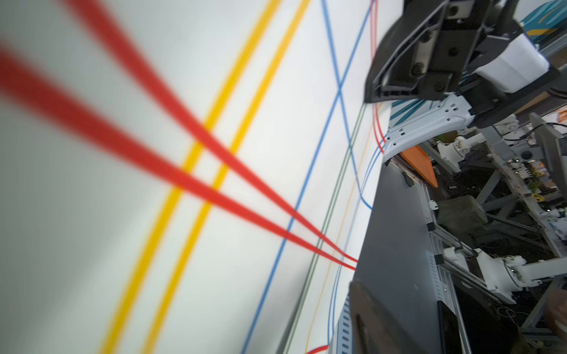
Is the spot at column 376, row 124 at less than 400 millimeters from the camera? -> Yep.
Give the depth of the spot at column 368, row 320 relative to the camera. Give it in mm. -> 71 millimeters.
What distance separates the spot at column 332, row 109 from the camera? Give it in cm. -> The depth is 8.8 centimeters.
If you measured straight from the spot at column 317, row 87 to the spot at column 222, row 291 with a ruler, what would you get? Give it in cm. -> Somewhere around 7.9 centimeters.
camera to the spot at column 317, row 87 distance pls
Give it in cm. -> It's about 7.0 centimeters away.
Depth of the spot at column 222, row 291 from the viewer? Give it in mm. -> Maybe 76 millimeters.
